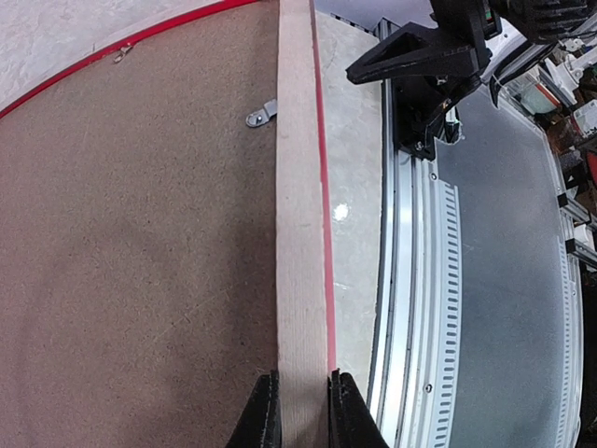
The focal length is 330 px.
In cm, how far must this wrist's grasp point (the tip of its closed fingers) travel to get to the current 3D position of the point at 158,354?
5.7

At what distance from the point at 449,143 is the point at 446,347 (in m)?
0.305

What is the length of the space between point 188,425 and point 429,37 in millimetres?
238

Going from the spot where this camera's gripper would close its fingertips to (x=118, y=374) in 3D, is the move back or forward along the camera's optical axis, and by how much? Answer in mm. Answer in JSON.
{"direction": "forward", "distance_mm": 18}

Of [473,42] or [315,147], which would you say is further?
[473,42]

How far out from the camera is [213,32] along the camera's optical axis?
6.18 inches

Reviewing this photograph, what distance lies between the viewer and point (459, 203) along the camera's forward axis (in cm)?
43.4

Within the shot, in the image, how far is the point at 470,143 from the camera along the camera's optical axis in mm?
496

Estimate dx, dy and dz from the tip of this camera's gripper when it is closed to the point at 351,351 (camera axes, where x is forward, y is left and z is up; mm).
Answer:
(216, -50, -76)

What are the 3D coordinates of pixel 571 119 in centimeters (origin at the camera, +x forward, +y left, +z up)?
(61.7, -70.2, 27.1)

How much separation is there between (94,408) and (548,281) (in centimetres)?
66.4

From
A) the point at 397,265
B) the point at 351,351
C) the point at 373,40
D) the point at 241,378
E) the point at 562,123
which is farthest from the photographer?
the point at 562,123

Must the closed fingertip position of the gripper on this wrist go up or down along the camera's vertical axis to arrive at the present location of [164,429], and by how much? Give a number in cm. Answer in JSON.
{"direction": "down", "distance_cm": 2.9}

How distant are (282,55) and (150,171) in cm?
7.5

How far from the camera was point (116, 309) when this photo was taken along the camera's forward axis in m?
0.119

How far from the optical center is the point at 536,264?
1.566ft

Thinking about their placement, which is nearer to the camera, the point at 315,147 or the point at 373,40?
the point at 315,147

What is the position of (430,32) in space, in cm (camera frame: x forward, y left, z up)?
(17.6, -8.4, 12.4)

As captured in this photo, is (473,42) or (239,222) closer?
(239,222)

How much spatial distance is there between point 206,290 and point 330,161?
0.943ft

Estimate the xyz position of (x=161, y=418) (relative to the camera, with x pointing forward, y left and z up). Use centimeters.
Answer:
(10.5, 5.3, -7.5)

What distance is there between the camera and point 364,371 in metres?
0.309

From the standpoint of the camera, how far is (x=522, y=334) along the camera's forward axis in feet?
1.354

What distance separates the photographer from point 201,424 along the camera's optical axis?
10.0cm

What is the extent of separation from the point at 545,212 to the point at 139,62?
2.328 feet

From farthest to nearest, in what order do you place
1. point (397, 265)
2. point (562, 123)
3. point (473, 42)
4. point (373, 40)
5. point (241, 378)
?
point (562, 123) > point (373, 40) > point (397, 265) > point (473, 42) > point (241, 378)

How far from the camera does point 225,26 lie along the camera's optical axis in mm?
156
